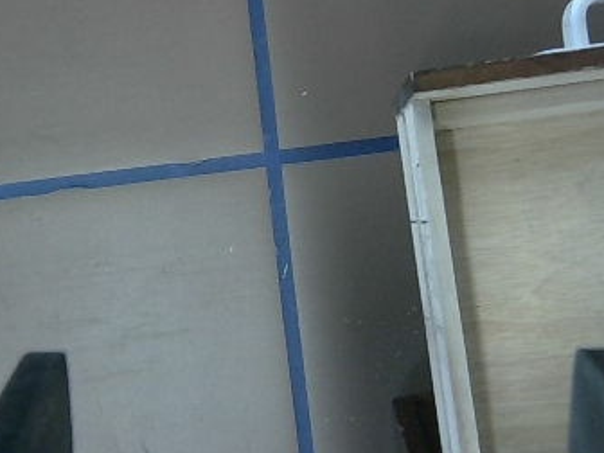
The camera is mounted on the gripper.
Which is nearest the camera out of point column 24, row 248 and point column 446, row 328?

point column 446, row 328

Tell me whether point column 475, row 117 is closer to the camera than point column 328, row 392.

yes

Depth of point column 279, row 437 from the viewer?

56.2 centimetres

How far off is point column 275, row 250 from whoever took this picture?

54.5 centimetres

